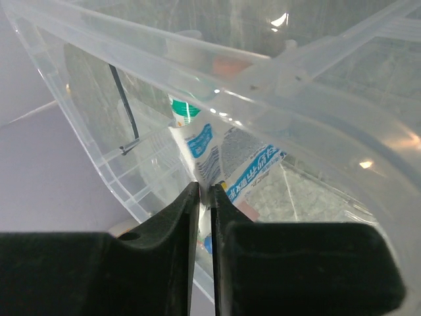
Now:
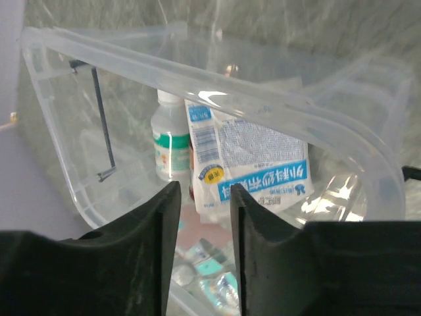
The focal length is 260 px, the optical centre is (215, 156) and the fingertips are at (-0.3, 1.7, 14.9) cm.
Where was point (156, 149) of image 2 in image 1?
[174, 115]
